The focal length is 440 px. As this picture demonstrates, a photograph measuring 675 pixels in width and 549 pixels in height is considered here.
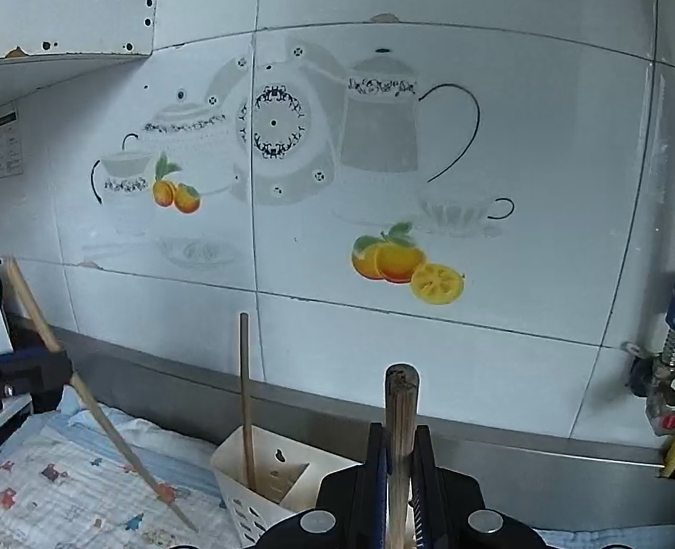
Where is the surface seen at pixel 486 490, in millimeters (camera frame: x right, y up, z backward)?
(149, -219, -389)

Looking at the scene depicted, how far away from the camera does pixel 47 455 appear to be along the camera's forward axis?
0.474m

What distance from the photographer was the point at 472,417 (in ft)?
1.307

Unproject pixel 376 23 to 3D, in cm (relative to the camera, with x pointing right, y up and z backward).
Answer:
(2.5, 20.2, -31.0)

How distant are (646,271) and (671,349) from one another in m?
0.068

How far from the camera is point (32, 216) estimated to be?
1.735ft

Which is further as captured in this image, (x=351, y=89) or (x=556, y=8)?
(x=351, y=89)

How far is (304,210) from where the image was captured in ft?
1.265

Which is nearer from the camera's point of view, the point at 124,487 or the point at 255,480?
the point at 255,480

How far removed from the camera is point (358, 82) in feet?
1.090

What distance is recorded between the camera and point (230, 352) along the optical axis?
0.473 metres

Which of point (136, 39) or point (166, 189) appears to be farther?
point (166, 189)

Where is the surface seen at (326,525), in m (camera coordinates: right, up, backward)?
(-0.003, -0.044, -0.069)

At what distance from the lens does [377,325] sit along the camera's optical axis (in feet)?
1.310

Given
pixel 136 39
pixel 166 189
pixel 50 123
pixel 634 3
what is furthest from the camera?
pixel 50 123

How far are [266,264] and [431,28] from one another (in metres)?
0.257

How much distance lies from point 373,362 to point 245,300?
0.470 ft

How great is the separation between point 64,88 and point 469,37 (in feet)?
1.531

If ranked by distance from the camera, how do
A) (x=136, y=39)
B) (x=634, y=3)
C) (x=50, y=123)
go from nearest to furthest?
(x=634, y=3)
(x=136, y=39)
(x=50, y=123)

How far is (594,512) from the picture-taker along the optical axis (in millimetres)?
354

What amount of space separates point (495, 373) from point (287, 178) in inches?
10.10

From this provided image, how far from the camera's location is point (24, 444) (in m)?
0.486

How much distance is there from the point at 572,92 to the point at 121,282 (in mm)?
513
